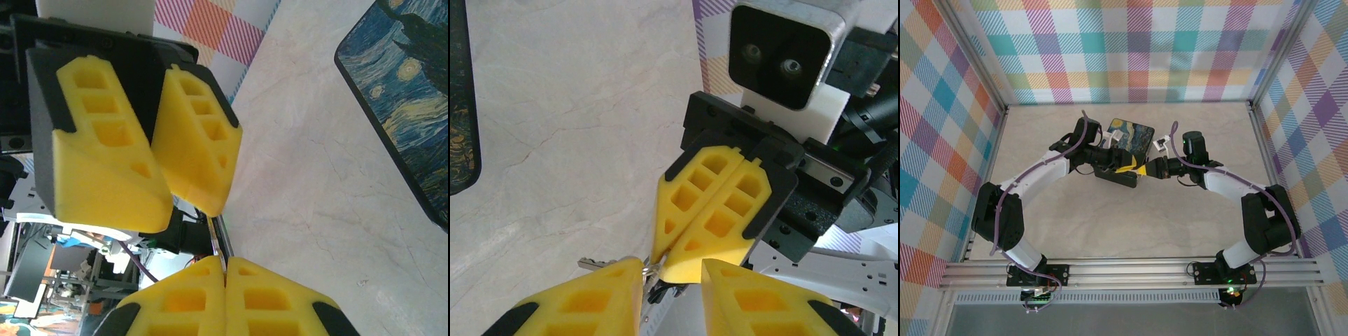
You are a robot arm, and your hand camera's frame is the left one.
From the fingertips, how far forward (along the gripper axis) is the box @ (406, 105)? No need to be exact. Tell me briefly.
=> Around 4in to go.
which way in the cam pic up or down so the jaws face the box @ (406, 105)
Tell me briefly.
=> Up, in the image.
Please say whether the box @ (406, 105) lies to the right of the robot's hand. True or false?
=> True.
